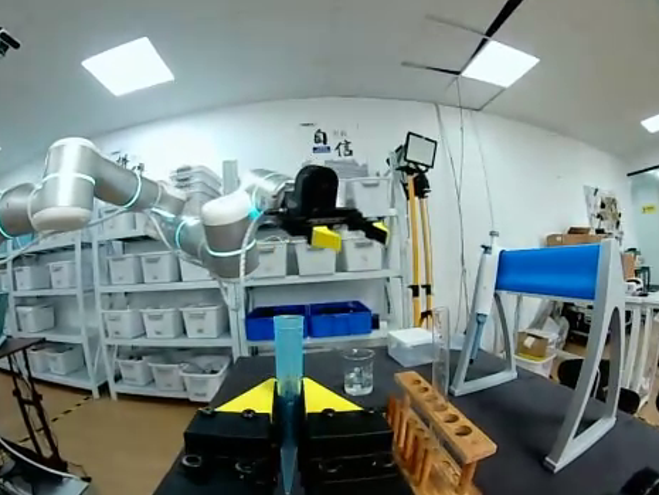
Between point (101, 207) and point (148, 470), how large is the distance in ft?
6.508

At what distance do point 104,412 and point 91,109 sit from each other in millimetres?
2725

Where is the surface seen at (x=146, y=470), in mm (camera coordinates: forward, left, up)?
(998, 910, -1143)

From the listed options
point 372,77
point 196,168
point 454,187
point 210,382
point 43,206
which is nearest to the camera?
point 43,206

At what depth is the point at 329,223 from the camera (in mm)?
464

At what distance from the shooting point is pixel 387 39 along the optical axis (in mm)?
1864

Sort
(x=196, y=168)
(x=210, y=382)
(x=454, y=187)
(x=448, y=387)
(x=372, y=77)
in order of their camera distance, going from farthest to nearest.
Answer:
1. (x=454, y=187)
2. (x=372, y=77)
3. (x=196, y=168)
4. (x=210, y=382)
5. (x=448, y=387)

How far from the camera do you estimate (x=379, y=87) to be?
2.566 meters

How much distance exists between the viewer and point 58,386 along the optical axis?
173.4 cm

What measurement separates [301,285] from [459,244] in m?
1.561

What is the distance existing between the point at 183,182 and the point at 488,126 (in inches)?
125.59

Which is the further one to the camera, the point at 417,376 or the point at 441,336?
the point at 417,376

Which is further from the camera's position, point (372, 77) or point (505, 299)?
point (372, 77)

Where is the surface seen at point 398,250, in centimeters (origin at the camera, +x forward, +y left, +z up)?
(241.1, -57.0, -1.7)

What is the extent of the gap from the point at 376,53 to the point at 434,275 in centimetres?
200.1

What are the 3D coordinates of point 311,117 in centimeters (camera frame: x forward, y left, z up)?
(266.7, 14.6, 124.9)

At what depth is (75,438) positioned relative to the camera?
106.0 cm

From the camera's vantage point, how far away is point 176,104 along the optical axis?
236.4cm

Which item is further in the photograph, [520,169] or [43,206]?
[520,169]

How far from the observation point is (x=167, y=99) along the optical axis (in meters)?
2.259

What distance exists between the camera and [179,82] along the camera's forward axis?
6.807 ft

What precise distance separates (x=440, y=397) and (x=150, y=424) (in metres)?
2.006

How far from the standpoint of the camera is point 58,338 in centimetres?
171.8
